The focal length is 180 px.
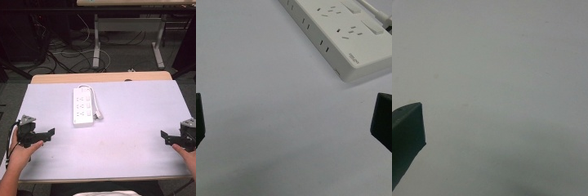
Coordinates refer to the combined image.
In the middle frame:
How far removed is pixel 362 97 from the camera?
202 millimetres

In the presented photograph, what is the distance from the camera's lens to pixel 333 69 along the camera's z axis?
216 millimetres

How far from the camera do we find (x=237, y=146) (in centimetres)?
14.5

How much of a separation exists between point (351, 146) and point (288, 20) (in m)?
0.188

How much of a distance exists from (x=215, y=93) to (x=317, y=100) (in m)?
0.104

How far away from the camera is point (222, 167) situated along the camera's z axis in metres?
0.134

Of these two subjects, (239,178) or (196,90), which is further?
(196,90)

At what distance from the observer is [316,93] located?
192 millimetres

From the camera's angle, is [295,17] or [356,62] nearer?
[356,62]

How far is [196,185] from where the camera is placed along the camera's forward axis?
12.4cm

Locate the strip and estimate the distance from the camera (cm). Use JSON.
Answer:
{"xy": [343, 34], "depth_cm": 21.6}

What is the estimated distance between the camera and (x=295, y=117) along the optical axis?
6.75 inches

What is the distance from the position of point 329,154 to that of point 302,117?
41 mm

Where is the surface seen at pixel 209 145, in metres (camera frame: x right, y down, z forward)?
(-0.070, 0.040, 0.141)

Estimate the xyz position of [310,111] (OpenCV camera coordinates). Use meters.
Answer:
(0.016, 0.013, 0.179)

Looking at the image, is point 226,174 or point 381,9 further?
point 381,9

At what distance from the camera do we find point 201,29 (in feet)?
0.689

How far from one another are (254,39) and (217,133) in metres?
0.127
